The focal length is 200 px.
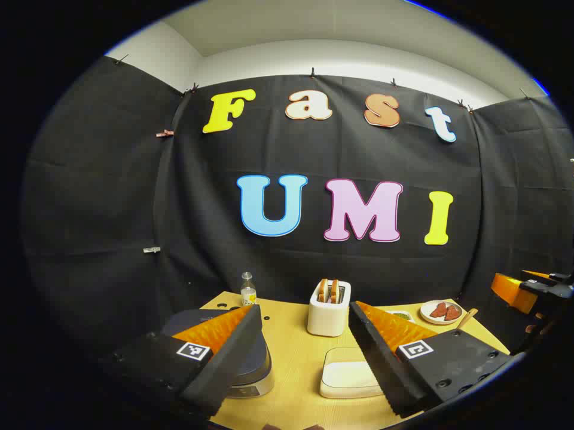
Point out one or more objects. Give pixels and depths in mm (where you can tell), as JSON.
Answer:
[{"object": "white toaster", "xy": [328, 310], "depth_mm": 510}, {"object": "small bottle", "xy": [247, 289], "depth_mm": 722}, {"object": "white rice container", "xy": [347, 377]}, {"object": "dark grey rice cooker", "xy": [257, 362]}]

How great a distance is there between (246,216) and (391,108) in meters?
0.974

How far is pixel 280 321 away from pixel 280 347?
0.565 ft

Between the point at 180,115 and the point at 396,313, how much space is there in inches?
68.50

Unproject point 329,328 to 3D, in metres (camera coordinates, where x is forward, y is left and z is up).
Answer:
(0.510, -0.128, -0.421)

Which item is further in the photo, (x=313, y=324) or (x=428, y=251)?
(x=428, y=251)

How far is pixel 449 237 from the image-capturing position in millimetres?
683

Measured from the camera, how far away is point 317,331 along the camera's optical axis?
52.4cm

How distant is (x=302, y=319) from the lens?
654 mm

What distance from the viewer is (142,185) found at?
0.803 meters

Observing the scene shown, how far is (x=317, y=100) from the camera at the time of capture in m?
0.828

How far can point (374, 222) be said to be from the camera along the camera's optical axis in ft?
2.628

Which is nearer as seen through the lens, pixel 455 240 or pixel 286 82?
pixel 455 240

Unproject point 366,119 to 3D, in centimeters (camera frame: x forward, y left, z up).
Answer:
(76.7, -37.9, 53.9)

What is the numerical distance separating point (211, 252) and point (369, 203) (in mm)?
813

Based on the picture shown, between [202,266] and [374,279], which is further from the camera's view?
[202,266]

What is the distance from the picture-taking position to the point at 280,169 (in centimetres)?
88.0

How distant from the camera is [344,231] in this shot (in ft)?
2.695
